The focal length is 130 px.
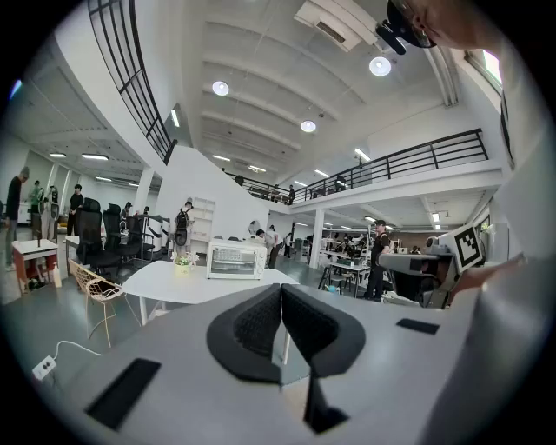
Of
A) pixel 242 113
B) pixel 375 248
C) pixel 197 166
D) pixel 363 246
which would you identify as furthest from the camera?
pixel 242 113

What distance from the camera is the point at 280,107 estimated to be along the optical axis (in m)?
4.562

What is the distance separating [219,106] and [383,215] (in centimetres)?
865.3

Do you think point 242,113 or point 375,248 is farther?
point 242,113

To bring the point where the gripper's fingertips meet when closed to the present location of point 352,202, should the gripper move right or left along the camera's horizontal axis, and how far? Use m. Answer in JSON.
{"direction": "right", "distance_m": 2.315}

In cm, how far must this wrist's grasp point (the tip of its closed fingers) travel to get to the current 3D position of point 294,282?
104.0

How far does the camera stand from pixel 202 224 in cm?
387.1

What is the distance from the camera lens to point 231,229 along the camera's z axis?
4366 mm

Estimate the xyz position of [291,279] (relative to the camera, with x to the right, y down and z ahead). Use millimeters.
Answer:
(118, 521, 1111)

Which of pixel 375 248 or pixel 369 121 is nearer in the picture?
pixel 375 248

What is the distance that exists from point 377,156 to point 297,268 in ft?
15.314

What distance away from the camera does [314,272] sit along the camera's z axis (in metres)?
4.420

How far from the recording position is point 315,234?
4.966 metres

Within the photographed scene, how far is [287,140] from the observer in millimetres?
6436

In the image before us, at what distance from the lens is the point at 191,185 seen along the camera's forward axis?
3736 millimetres

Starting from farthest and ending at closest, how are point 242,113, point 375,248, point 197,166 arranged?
point 242,113 > point 197,166 > point 375,248

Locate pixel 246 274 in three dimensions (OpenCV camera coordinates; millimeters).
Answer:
(-237, 392, 917)

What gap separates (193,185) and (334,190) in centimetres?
538.7

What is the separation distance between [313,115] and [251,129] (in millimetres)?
3007

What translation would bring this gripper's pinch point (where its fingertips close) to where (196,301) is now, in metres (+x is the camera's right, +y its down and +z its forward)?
(-0.411, 0.342, 0.417)

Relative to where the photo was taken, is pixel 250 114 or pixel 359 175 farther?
pixel 250 114

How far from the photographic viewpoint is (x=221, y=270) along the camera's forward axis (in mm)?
842

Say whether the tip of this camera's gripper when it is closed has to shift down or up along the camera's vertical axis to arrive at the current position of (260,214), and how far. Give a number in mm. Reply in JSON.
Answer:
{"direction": "up", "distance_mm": 327}

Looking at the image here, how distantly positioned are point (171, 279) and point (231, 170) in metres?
9.204

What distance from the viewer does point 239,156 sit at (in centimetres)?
795.1

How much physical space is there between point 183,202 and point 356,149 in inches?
288.76

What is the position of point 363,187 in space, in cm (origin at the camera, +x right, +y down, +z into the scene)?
(246.5, -98.9, 333.0)
